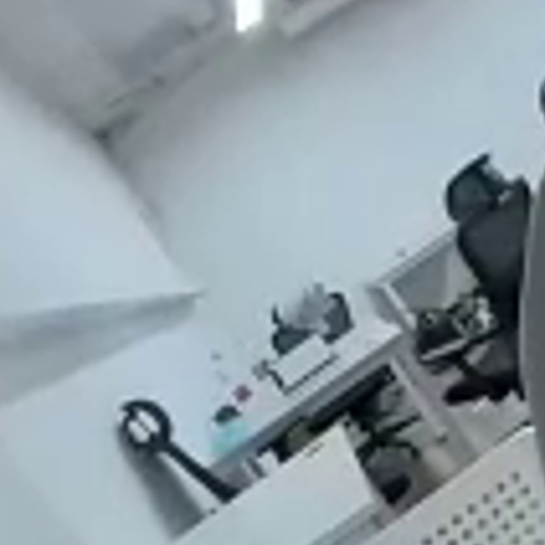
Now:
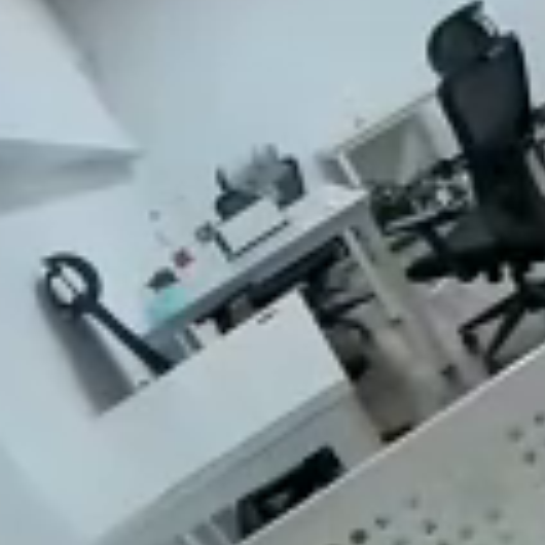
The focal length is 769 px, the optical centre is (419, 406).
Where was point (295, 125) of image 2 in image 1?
[341, 260]
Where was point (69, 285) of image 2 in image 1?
[144, 427]
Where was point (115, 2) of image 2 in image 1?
[171, 153]
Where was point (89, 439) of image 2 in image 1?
out of view
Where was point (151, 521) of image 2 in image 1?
out of view
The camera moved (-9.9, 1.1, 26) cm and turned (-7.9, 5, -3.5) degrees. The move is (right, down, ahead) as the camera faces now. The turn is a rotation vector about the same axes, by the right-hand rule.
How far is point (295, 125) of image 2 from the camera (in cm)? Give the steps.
Match in image 1: (341, 260)
Lens distortion: too large to triangulate
Estimated depth ≈ 427.3 cm
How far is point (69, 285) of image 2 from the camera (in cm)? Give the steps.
Match in image 1: (144, 427)
Lens distortion: too large to triangulate
Estimated depth ≈ 196.1 cm
